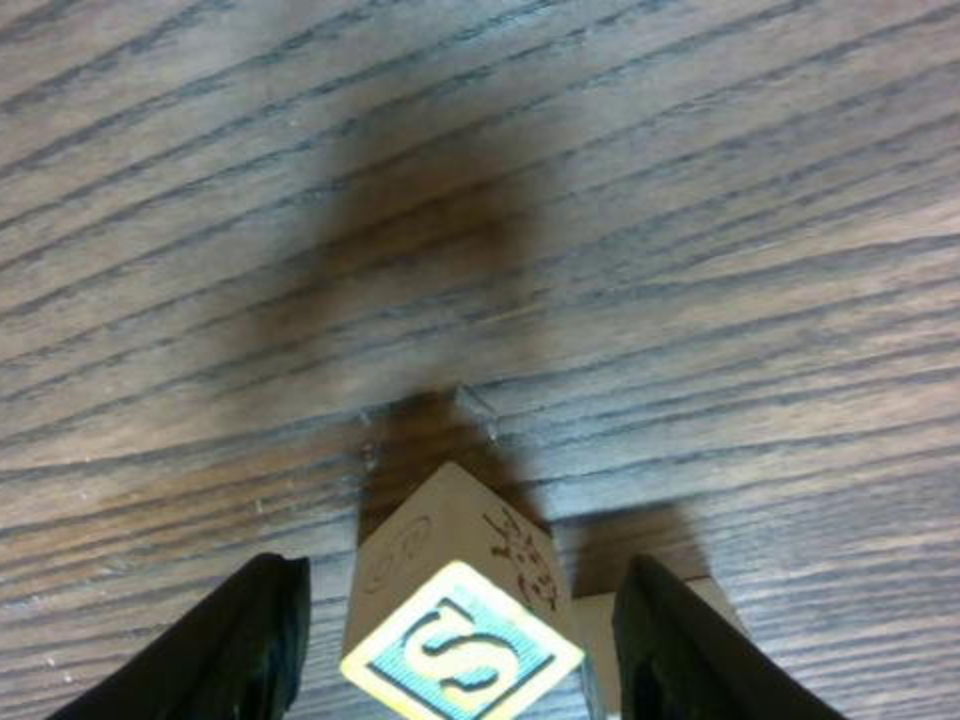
How far does the camera sit from the yellow-faced cube seen at (463, 641)? Reply in plain English.
The yellow-faced cube seen at (463, 641) sits about 11 cm away.
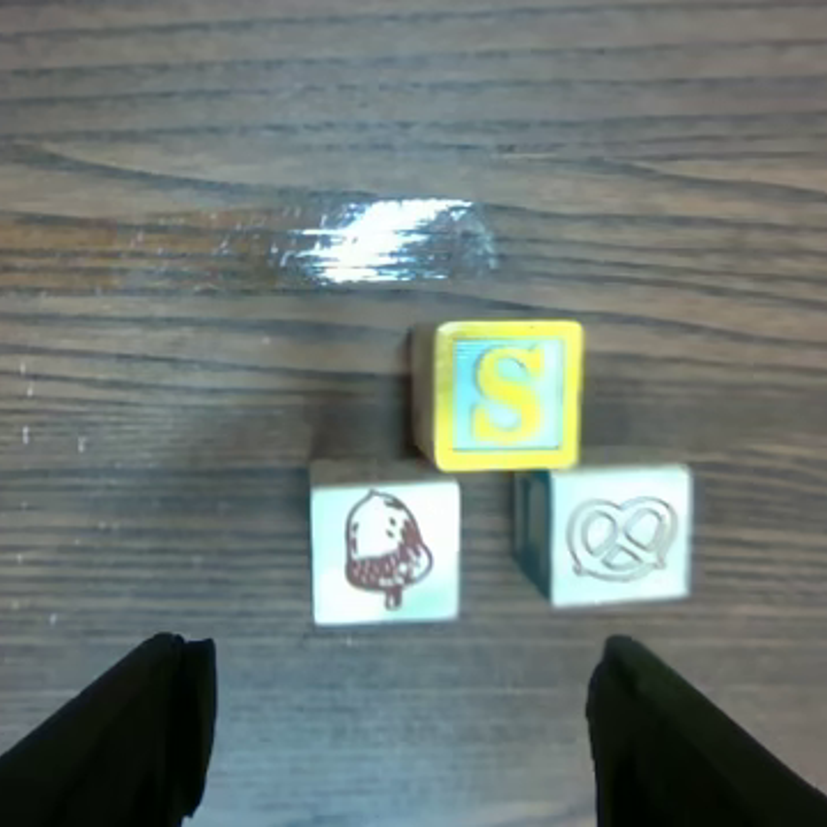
How far does the camera sit from the picture cube seen at (495, 368)? Reply in plain English.
The picture cube seen at (495, 368) sits about 15 cm away.
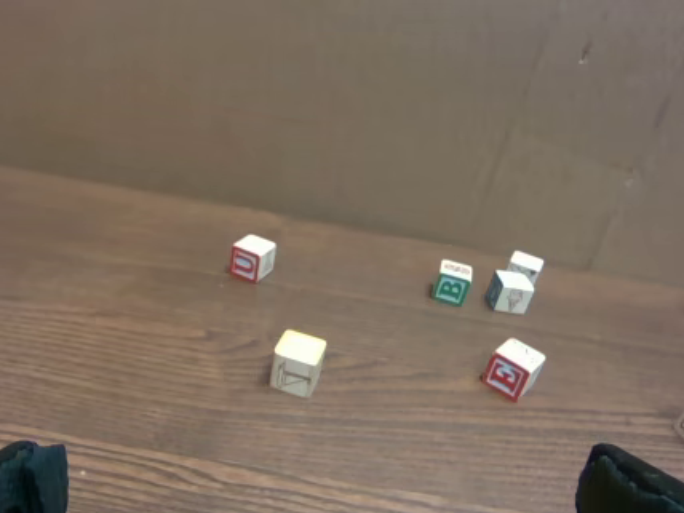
How far does the camera sit from the white acorn cube seen at (298, 349)? Reply in plain English.
The white acorn cube seen at (298, 349) sits about 35 cm away.
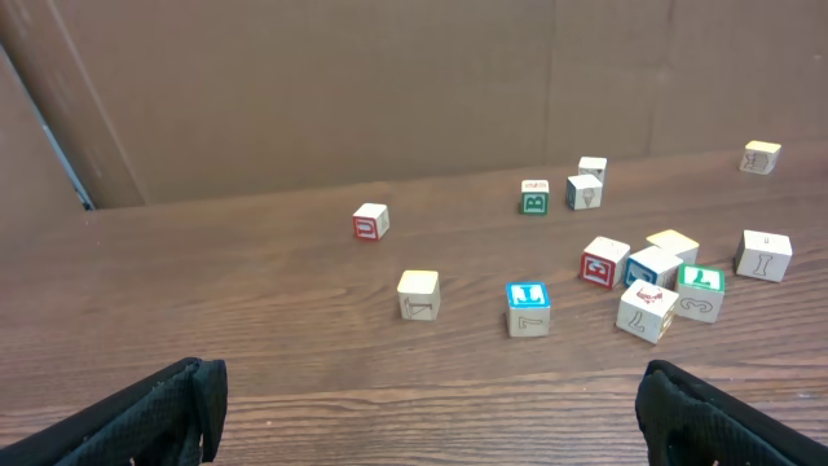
How far does the camera sit from the pale cube seen at (418, 289)? Reply in plain English.
The pale cube seen at (418, 289) sits about 34 cm away.
